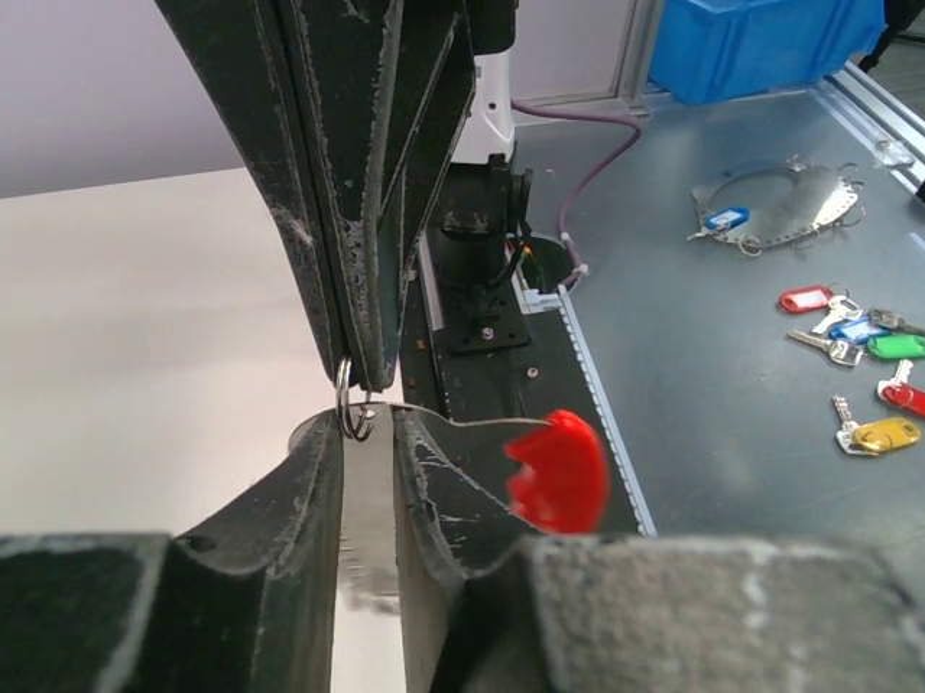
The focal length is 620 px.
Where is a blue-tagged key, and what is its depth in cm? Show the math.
Pixel: (857, 331)
Edges: (832, 338), (878, 326)
Size in the image = sqrt((878 - 832)^2 + (338 - 326)^2) = 48 px
Real size: about 4.1 cm
Depth = focal length * real size / size in the image = 620 * 4.1 / 48 = 53.0 cm
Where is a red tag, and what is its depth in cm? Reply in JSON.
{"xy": [805, 299], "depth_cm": 54.2}
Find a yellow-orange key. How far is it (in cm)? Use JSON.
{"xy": [891, 433], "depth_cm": 45.3}
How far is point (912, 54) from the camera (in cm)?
240.7
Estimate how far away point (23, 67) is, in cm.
72.8
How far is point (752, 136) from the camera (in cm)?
71.3
